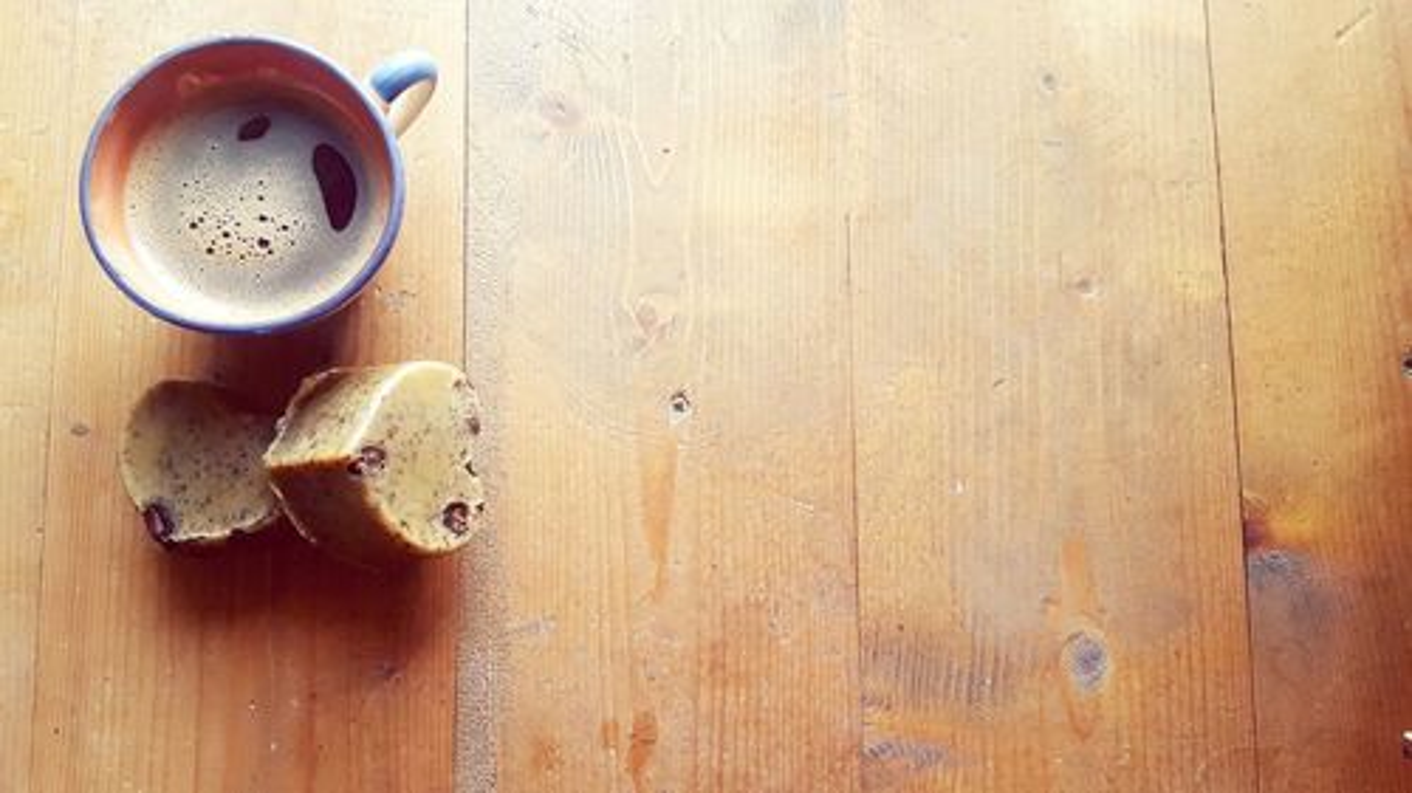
The real width of the blue rim of mug at pixel 280,320 is roughly 3 inches.
The real width of the coffee cup at pixel 249,182 is roughly 3 inches.
The breadth of the mug handle at pixel 405,86 is about 1 inch.
